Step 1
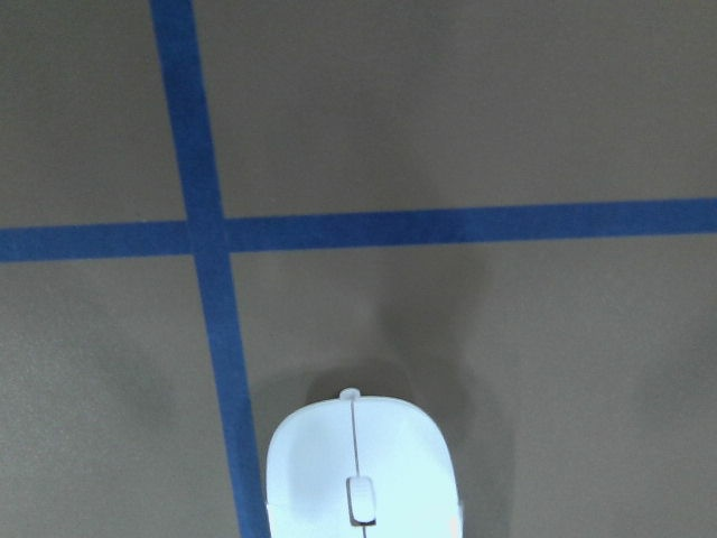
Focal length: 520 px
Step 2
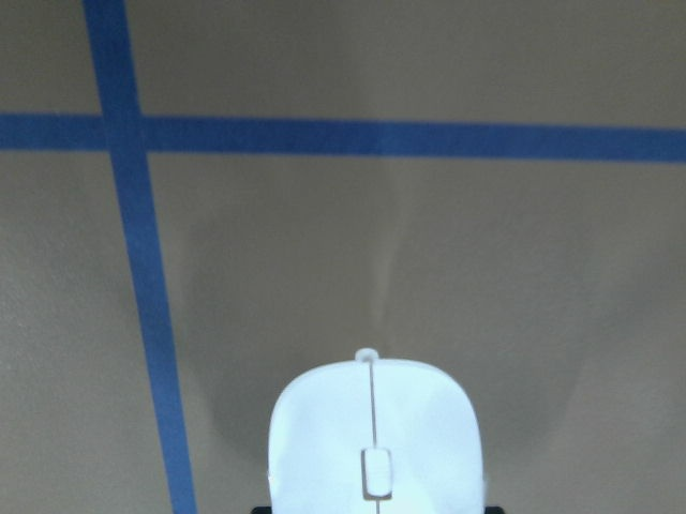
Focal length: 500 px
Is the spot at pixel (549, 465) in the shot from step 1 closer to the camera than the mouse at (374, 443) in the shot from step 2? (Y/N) N
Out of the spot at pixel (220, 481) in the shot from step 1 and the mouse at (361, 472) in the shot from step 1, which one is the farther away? spot at pixel (220, 481) in the shot from step 1
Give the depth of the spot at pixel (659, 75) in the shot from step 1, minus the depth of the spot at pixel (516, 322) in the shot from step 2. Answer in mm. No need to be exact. -42
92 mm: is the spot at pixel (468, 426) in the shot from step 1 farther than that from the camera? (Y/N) Y
